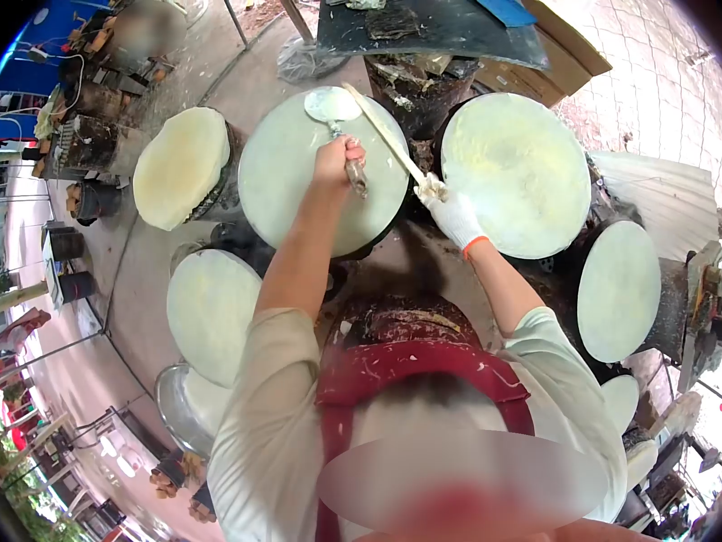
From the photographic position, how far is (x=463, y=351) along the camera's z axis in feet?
1.00

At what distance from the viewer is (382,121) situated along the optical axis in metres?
0.51

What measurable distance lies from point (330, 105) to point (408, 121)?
0.49 m

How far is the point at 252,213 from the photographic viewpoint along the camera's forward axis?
0.59 meters

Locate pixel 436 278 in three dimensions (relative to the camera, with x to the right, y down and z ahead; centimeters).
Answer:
(36.5, 3.5, 131.5)

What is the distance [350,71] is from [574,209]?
52.18 inches

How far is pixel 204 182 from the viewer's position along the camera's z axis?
59.7 centimetres

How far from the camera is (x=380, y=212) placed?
0.55 metres

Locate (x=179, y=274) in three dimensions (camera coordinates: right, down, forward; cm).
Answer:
(-48.4, 0.3, 62.6)

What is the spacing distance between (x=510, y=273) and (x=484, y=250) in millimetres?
56

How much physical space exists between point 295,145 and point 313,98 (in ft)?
0.38

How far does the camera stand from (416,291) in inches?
52.22

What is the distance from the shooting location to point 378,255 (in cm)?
132.3

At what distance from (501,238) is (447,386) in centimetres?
39.9

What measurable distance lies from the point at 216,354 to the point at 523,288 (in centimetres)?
71.1

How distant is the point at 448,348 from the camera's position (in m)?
0.31

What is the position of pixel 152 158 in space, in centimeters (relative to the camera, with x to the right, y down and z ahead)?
(-62.9, -35.4, 61.5)

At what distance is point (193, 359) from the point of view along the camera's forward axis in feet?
2.14
